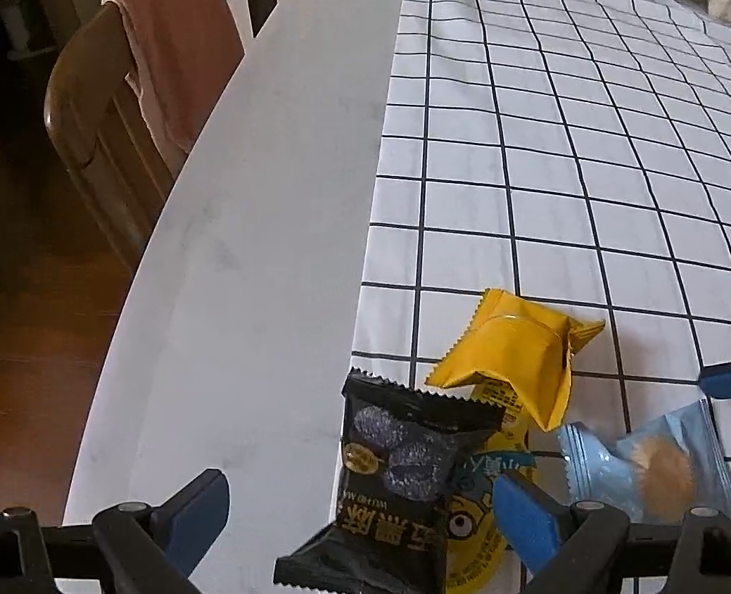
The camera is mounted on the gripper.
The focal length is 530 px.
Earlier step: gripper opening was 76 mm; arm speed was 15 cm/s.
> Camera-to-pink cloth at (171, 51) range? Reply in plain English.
I'd say 53 cm.
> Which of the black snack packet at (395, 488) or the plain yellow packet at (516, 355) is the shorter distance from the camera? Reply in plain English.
The black snack packet is closer to the camera.
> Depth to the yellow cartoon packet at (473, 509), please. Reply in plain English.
It's about 18 cm away.
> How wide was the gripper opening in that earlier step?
76 mm
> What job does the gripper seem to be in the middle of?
Probably picking up wrapped snacks
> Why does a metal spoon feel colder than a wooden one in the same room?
Metal conducts heat away from your hand faster than wood does.
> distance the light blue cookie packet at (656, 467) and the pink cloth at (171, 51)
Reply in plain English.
Somewhere around 60 cm.
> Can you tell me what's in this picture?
A gripper with blue pads reaches over several wrapped snack packets on a pale table partly covered by a white cloth with a black grid, with a wooden chair beside it.
